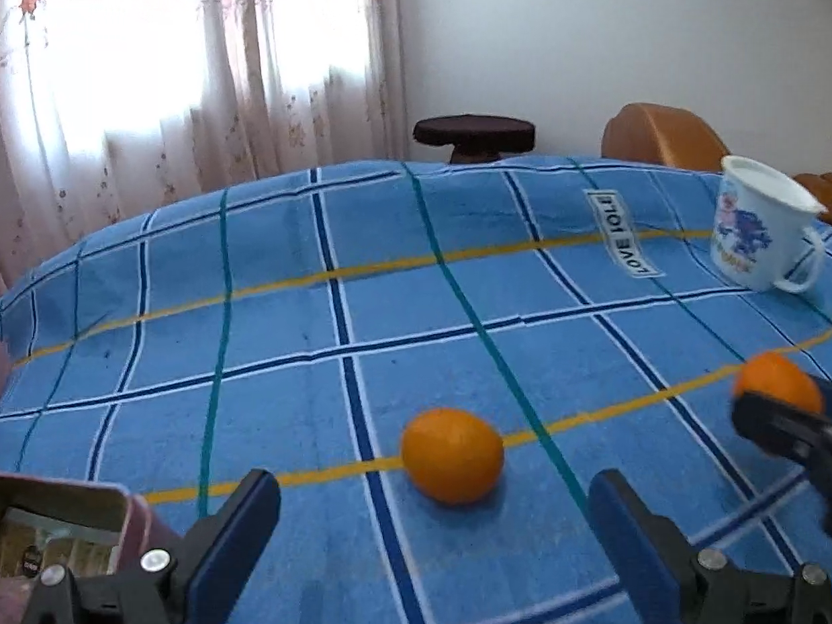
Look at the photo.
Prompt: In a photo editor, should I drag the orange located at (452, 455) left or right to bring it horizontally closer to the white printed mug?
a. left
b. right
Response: b. right

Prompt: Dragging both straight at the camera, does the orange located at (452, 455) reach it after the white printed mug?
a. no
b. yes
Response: a. no

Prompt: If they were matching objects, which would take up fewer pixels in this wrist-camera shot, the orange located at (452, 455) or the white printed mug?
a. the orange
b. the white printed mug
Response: b. the white printed mug

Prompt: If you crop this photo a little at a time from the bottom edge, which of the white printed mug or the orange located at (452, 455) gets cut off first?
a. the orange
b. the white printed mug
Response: a. the orange

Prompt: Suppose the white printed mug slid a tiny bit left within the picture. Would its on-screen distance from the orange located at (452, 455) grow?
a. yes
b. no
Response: b. no

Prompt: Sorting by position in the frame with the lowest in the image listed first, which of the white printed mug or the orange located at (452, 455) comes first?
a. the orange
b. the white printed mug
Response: a. the orange

